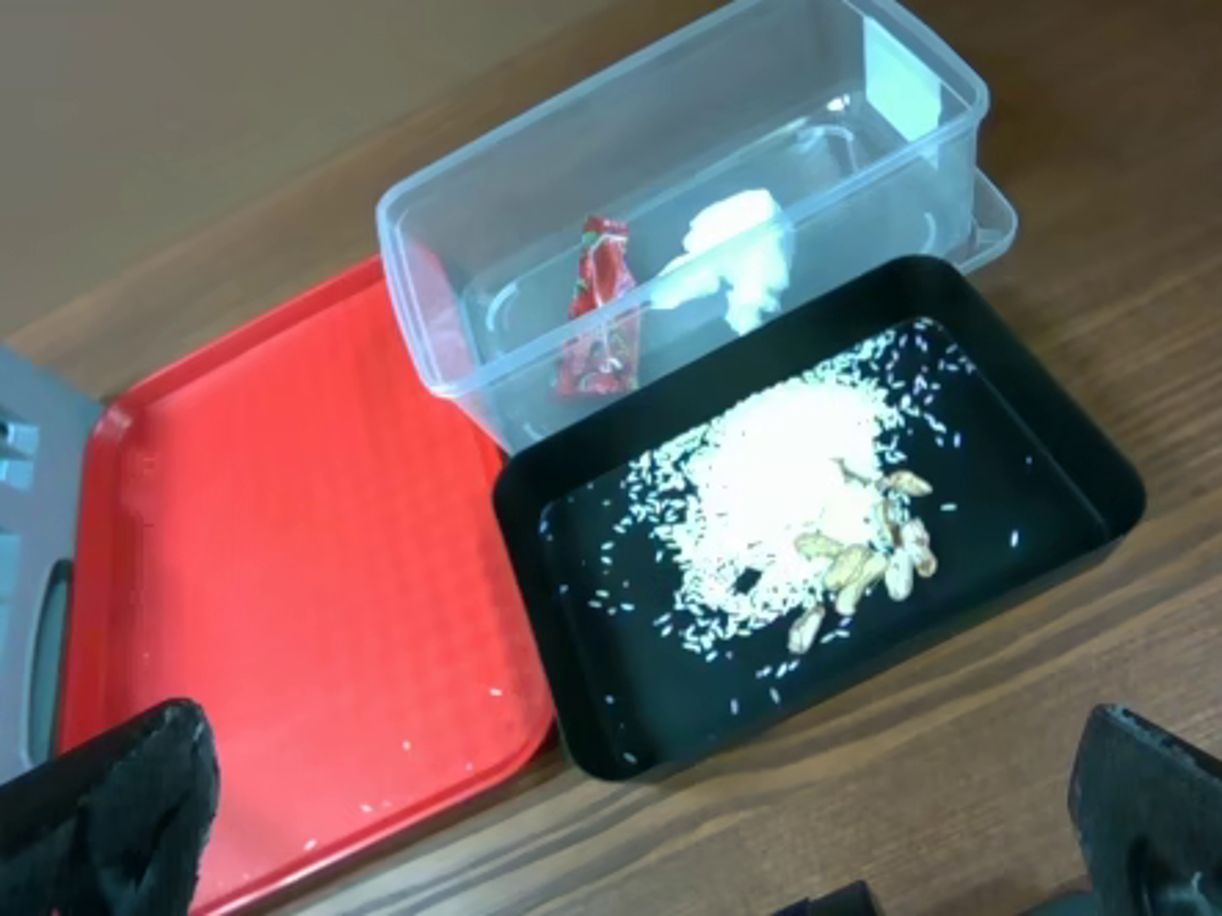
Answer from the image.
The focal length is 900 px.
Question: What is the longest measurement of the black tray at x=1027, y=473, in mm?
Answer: 270 mm

